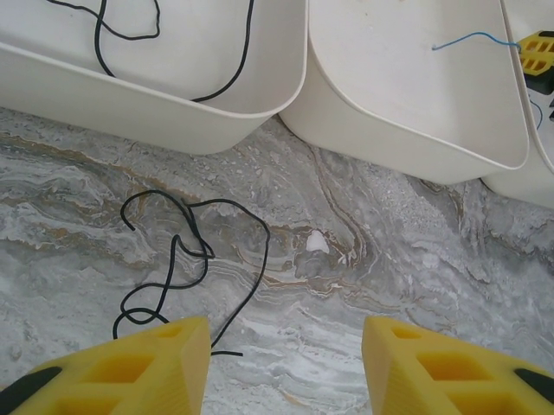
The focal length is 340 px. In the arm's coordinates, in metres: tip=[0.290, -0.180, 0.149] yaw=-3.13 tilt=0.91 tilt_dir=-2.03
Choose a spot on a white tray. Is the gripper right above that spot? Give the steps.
White tray: pixel (53, 78)
Spot straight below the gripper: (175, 330)
Offset right in the picture ≈ -0.077 m
Offset up in the picture ≈ 0.103 m
Picture right, in the arm's axes = (cos(yaw), sin(yaw)) = (cos(-3.13), sin(-3.13)) = (-1.000, -0.012)
Picture up, in the arm's axes = (-sin(yaw), cos(yaw)) = (0.012, -1.000)
Move = offset right × picture right + offset up × picture up = -0.077 × (-1.000, -0.012) + 0.103 × (0.012, -1.000) = (0.078, -0.102) m
New position = tip + move = (0.290, -0.180) + (0.078, -0.102) = (0.368, -0.282) m
Length of the move = √(0.078² + (-0.102)²) = 0.128 m
Lined up (within 0.02 m)? 0.128 ≥ 0.02, so no
